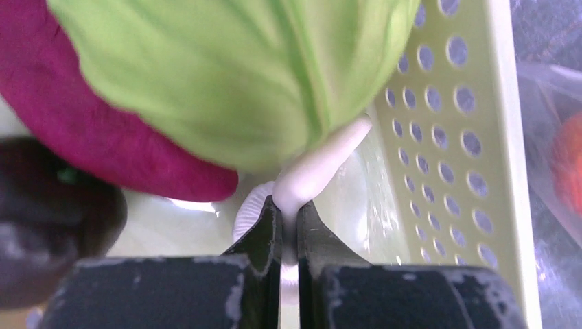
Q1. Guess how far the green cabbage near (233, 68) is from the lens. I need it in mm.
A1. 63 millimetres

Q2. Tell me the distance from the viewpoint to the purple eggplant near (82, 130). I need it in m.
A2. 0.100 metres

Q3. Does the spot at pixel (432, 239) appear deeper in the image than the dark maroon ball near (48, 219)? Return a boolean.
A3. True

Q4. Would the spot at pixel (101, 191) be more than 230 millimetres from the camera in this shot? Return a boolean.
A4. False

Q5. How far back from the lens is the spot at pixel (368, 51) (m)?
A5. 0.072 metres

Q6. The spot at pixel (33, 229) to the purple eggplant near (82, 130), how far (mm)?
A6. 36 millimetres

